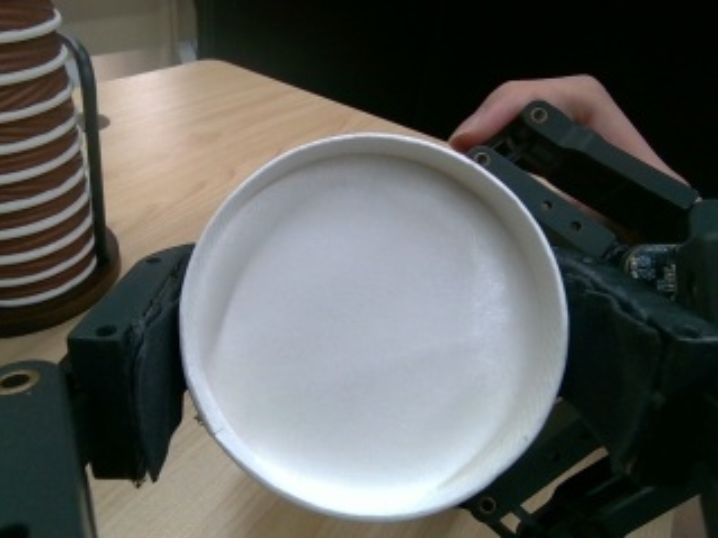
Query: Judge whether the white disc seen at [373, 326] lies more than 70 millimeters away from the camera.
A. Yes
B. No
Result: A
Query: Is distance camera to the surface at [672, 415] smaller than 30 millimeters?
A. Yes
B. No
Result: B
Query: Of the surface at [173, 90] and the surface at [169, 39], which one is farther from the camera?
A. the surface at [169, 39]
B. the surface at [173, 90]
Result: A
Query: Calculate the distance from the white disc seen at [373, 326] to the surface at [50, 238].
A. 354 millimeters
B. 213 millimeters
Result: B
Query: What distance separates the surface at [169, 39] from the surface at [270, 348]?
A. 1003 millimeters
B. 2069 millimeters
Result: B
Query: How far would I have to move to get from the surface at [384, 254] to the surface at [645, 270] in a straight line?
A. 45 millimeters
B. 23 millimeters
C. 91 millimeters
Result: C
